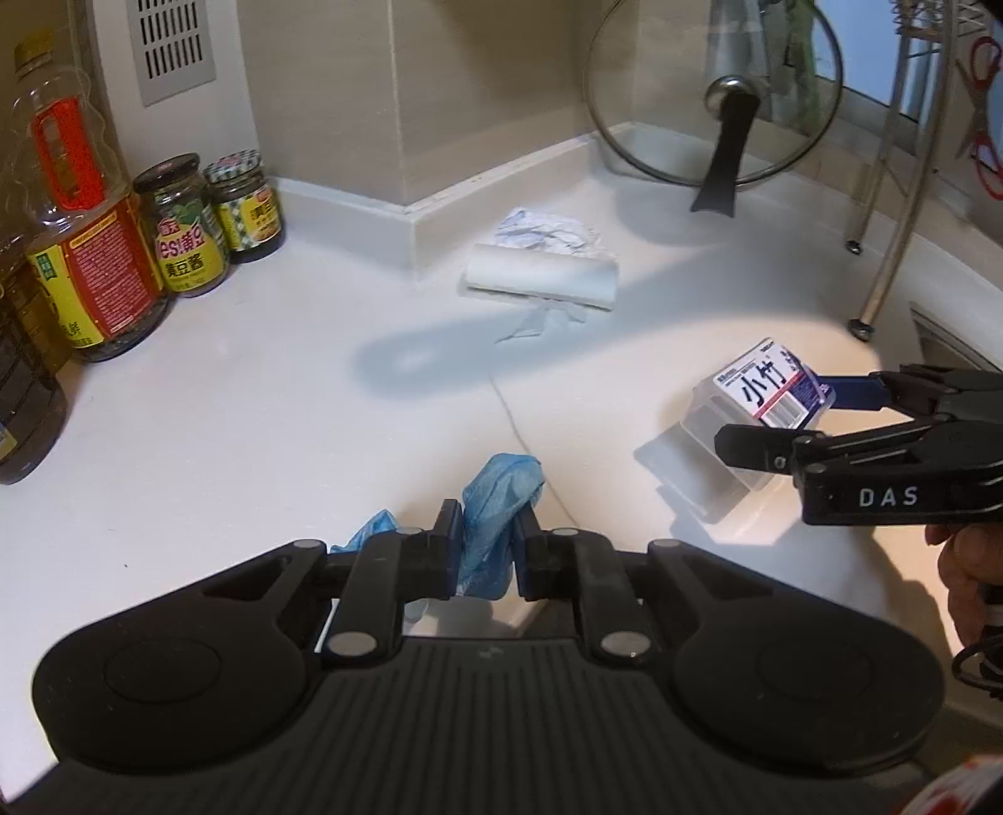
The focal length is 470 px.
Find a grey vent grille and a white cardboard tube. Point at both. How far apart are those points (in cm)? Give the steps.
Grey vent grille: at (186, 69), depth ~ 28.8 cm
White cardboard tube: at (587, 281), depth ~ 32.2 cm
Gap across the image ~ 42.3 cm
Depth gap = 32.2 - 28.8 = 3.4 cm
Distance = sqrt(gap across the image**2 + depth gap**2) = sqrt(42.3**2 + 3.4**2) = 42.4 cm
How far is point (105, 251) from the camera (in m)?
0.259
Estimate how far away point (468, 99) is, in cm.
32.6
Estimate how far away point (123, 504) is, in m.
0.215
